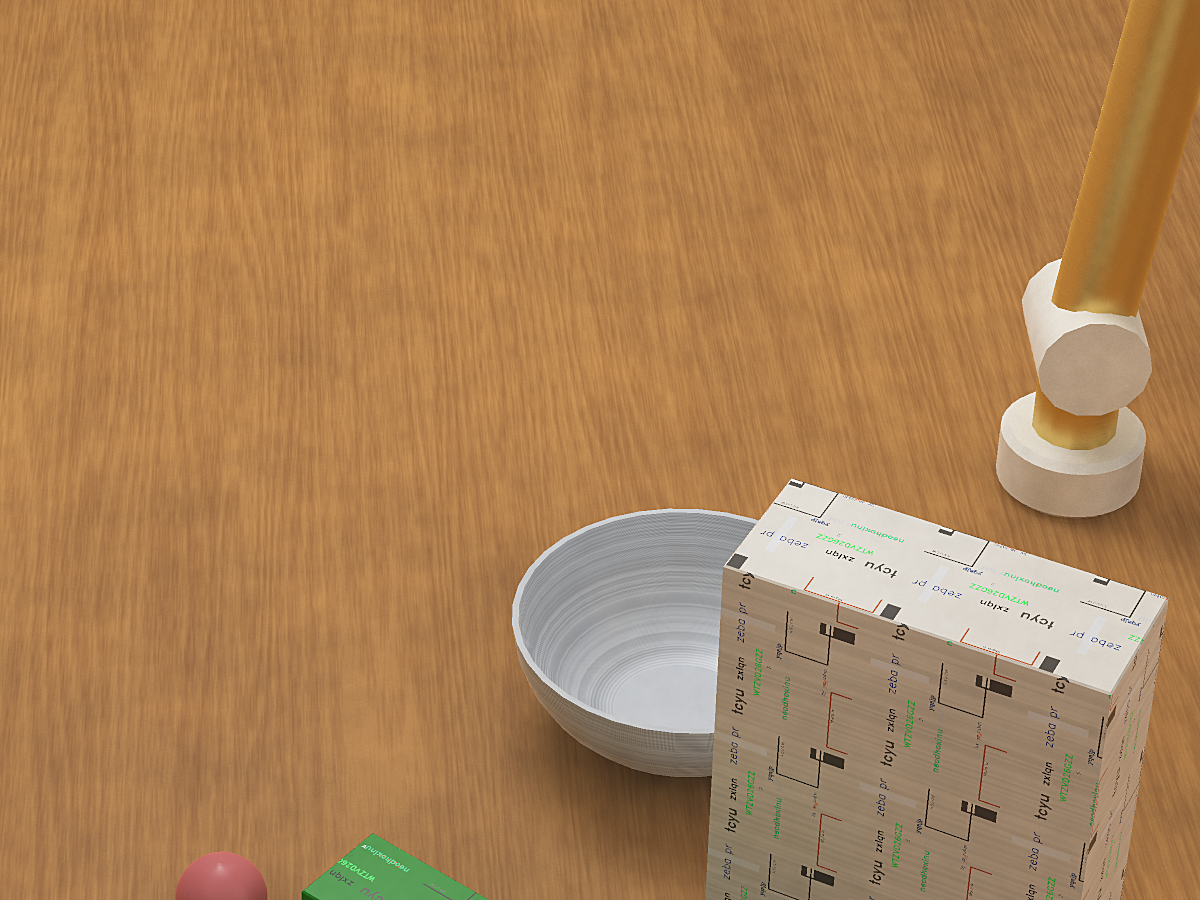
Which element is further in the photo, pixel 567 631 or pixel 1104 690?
pixel 567 631

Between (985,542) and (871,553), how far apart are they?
0.047 m

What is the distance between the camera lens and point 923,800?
1.312 m

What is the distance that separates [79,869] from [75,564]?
0.713 feet

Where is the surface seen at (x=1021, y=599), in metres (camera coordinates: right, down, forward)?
(0.164, 0.058, 1.280)

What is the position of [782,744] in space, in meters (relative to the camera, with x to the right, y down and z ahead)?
(0.074, 0.119, 1.331)

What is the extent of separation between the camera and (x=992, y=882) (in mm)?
1318

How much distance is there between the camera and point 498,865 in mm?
1474

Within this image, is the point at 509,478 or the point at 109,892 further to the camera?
the point at 509,478

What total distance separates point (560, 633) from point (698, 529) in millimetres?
85

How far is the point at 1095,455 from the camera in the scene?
166.9 cm

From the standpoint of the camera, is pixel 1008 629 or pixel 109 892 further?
pixel 109 892

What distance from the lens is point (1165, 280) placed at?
73.26 inches

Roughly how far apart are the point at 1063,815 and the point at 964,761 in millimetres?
44

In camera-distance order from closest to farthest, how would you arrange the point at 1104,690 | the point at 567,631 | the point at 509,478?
the point at 1104,690 < the point at 567,631 < the point at 509,478

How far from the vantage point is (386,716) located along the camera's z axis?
155.3 centimetres

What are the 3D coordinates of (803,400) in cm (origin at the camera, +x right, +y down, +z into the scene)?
(10.9, -2.6, 176.2)

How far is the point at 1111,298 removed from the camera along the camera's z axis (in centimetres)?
161.7

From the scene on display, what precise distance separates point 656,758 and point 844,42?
726 mm

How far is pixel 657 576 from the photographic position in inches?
62.70

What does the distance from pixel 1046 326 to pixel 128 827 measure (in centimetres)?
51.4

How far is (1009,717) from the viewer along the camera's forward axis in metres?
1.266

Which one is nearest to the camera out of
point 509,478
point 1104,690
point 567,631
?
point 1104,690
